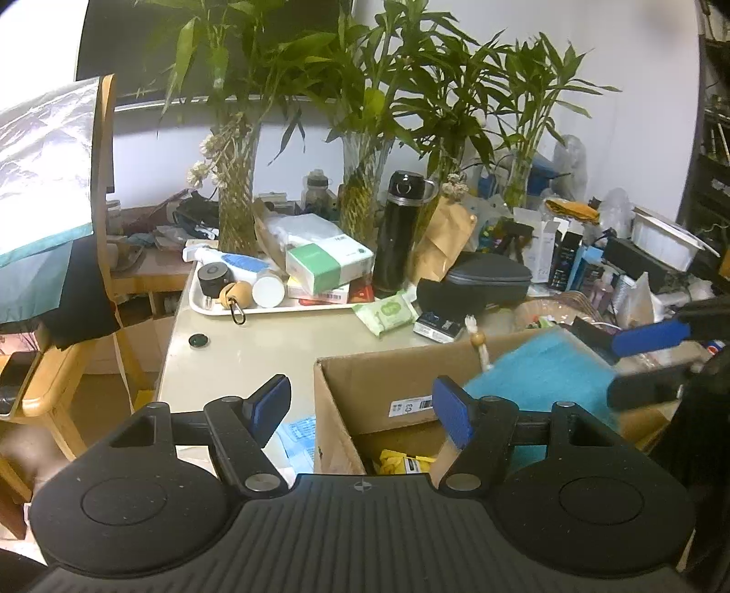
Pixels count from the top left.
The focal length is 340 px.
Operator: What depth does the camera see the black flask at [399, 228] at?
Robot: Approx. 58.4cm
Operator: Checking: how far is the spot at pixel [71, 273] from my camera right now?
Robot: Approx. 40.8cm
Operator: Give the pixel coordinates of the green wipes pack.
Robot: [388, 313]
Operator: If you stretched a string from the black case at [488, 274] straight to the spot at pixel [623, 138], how long would it be?
Robot: Approx. 112.9cm
Operator: Tell me how far into the scene the spot at pixel [403, 309] sits, measured from the camera.
Robot: Approx. 58.4cm
Operator: Where in the image can you see any box?
Robot: [365, 383]
